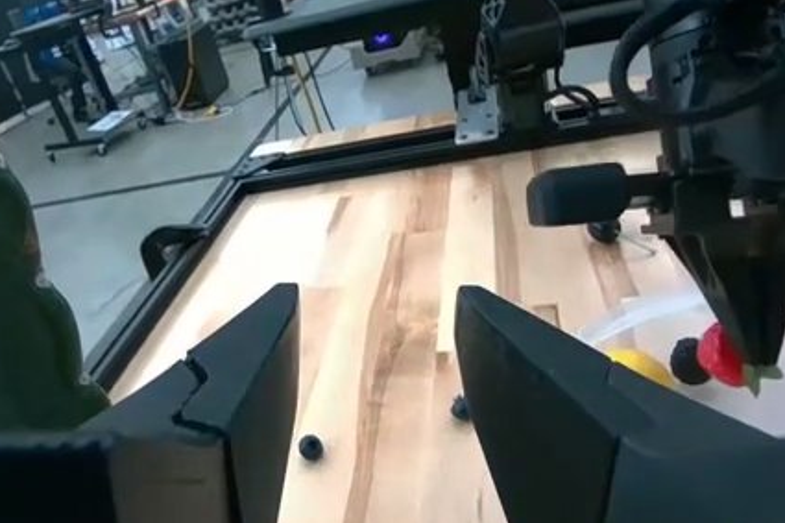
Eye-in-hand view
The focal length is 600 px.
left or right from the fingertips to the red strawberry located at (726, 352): right
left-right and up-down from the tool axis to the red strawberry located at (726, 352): 214 millimeters to the right; 135 millimeters down
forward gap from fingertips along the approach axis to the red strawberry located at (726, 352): 188 millimeters
